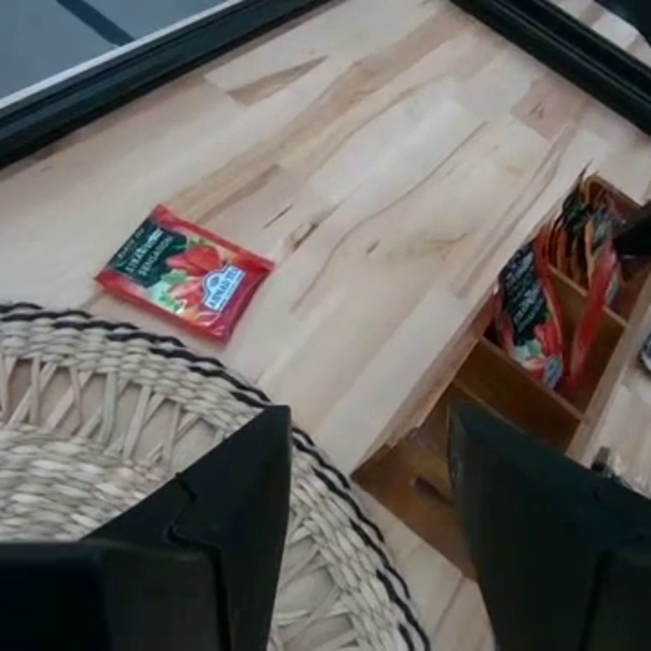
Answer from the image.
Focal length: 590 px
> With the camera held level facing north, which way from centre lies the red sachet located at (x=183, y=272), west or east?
west
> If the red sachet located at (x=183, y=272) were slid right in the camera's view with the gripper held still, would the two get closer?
yes
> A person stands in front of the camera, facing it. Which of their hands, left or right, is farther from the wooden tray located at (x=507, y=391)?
right
